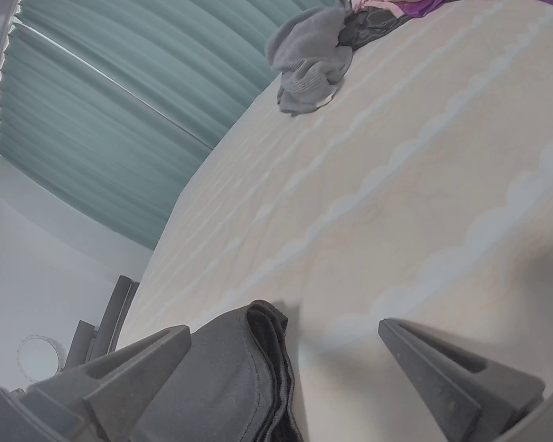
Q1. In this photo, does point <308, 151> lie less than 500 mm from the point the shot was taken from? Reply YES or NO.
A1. YES

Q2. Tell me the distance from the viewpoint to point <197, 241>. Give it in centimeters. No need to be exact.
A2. approximately 39 cm

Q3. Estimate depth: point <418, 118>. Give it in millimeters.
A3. approximately 124 mm

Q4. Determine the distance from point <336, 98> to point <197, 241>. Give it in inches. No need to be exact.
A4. approximately 14 in

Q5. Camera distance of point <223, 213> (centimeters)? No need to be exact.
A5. approximately 35 cm

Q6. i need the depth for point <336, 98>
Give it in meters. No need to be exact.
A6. approximately 0.25 m

